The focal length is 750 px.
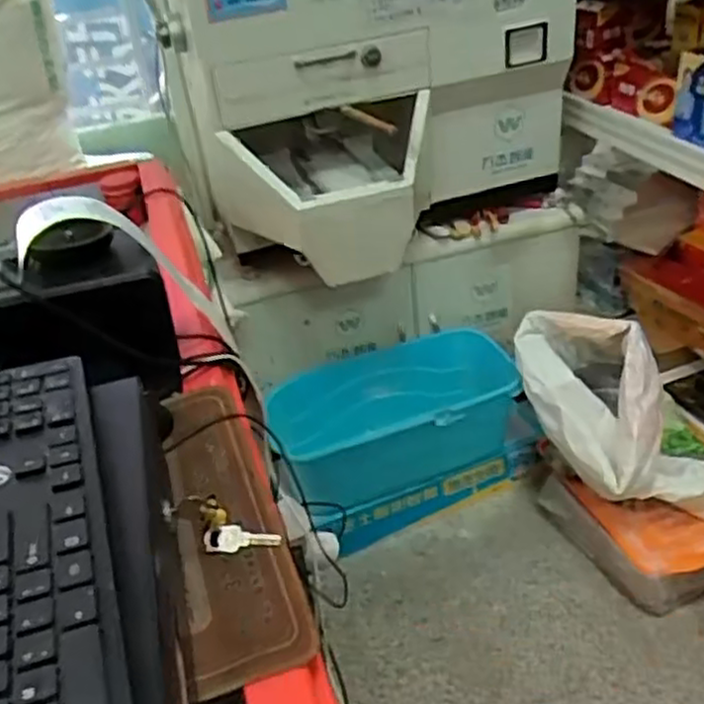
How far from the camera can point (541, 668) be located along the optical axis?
49.50 inches

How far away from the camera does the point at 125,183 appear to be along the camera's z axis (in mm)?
1117

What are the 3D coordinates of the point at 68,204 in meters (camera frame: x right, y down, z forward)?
(-0.239, -0.125, 0.633)

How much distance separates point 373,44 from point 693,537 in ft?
3.187

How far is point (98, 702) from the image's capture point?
1.003ft

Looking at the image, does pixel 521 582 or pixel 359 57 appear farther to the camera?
pixel 521 582

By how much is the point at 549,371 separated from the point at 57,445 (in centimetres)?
102.2

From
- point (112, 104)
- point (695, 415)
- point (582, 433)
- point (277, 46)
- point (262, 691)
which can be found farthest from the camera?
point (112, 104)

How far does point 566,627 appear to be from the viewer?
52.04 inches

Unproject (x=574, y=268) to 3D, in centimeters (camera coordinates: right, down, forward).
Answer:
(44.8, -16.8, 150.8)

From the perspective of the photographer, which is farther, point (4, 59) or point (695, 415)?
point (695, 415)

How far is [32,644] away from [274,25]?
0.897m

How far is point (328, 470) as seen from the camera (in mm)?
1324

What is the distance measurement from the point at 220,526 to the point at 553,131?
0.996 m

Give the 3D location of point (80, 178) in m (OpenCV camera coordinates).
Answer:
(-0.404, -0.259, 1.118)

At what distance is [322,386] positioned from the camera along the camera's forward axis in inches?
57.36

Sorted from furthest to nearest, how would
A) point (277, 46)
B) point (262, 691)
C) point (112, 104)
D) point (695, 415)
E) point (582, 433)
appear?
1. point (112, 104)
2. point (695, 415)
3. point (582, 433)
4. point (277, 46)
5. point (262, 691)

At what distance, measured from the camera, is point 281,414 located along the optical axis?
142.9 cm

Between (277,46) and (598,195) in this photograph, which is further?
(598,195)

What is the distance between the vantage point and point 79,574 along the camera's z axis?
0.361m

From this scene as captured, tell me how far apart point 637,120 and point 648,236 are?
14.56 inches

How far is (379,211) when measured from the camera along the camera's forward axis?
1.171 m

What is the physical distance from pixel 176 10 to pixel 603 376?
972 millimetres
